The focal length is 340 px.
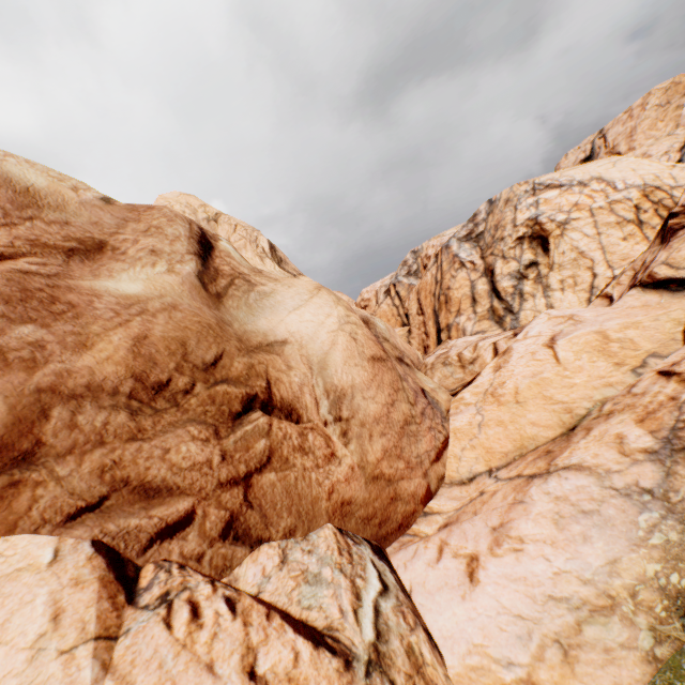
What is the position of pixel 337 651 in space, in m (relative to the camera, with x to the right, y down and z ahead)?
(-0.07, 4.32, 4.80)

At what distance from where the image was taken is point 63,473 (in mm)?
5031

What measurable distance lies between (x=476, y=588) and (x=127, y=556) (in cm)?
608

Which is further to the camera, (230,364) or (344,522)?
(344,522)

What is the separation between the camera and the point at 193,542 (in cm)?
579

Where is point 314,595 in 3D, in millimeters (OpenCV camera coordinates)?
(-468, 4177, 5652)

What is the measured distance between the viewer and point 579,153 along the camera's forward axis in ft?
247

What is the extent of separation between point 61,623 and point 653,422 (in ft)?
32.6

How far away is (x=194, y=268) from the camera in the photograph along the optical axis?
7.96 m

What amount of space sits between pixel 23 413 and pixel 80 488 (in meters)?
1.37

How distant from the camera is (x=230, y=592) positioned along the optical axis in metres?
5.08

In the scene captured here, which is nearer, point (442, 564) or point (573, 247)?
point (442, 564)

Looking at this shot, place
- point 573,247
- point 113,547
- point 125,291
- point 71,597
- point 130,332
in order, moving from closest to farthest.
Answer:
1. point 71,597
2. point 113,547
3. point 130,332
4. point 125,291
5. point 573,247

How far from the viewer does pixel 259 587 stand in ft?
19.3

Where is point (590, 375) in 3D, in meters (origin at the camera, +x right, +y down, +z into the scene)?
(7.17, 0.94, 9.91)

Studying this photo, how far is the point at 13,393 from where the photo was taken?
5.02m

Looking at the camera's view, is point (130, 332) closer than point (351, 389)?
Yes

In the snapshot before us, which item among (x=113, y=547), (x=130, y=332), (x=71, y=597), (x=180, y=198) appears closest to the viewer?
(x=71, y=597)

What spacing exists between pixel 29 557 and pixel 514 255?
83.5ft

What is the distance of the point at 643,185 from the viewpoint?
1928 cm

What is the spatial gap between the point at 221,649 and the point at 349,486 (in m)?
3.84

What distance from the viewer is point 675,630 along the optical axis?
5.45 metres

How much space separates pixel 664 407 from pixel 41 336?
37.6ft
